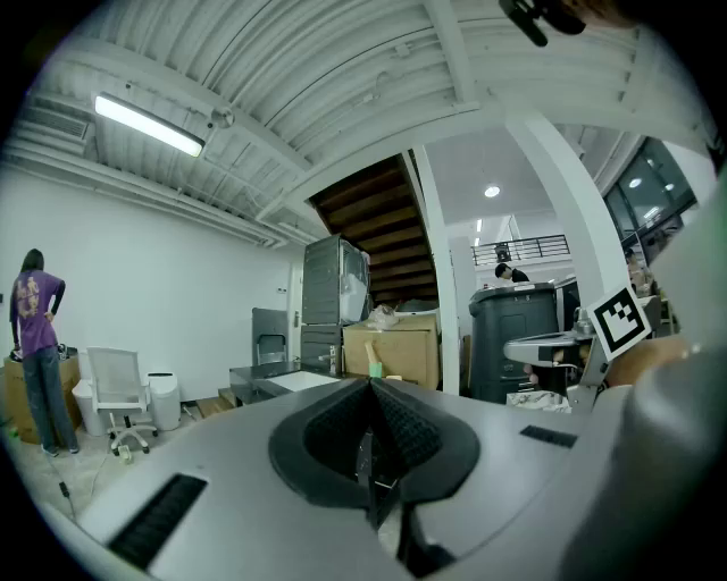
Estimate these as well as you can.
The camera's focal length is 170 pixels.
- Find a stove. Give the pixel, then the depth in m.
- no stove in this image
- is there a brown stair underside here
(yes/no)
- yes
